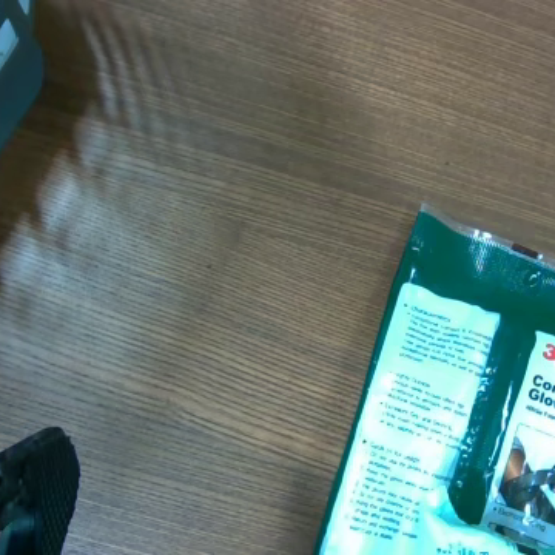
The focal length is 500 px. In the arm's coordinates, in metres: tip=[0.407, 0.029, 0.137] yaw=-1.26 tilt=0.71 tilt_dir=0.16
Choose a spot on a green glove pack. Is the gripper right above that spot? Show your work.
Green glove pack: pixel (503, 378)
Where the gripper would land: (297, 423)
Gap right in the picture ≈ 0.097 m
Gap up in the picture ≈ 0.022 m
Picture right, in the arm's axes = (cos(yaw), sin(yaw)) = (cos(-1.26), sin(-1.26)) = (0.306, -0.952)
Picture up, in the arm's axes = (-sin(yaw), cos(yaw)) = (0.952, 0.306)
Move = gap right · picture right + gap up · picture up = 0.097 · (0.306, -0.952) + 0.022 · (0.952, 0.306) = (0.051, -0.086) m
New position = tip + move = (0.407, 0.029) + (0.051, -0.086) = (0.458, -0.057) m
Distance to move = √(0.051² + (-0.086)²) = 0.100 m
Lined up (within 0.02 m)? 0.100 ≥ 0.02, so no
